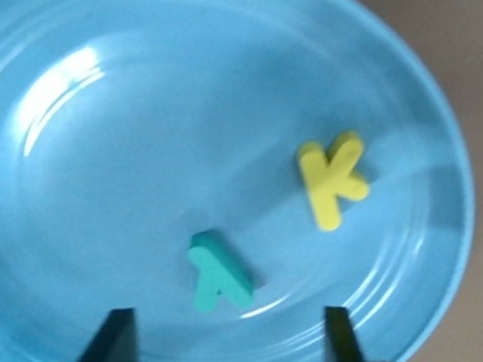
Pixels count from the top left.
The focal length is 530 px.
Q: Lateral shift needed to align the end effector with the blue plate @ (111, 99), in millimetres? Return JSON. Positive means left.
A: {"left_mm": 39}
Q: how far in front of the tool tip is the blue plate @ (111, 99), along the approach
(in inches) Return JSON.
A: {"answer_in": 0.6}
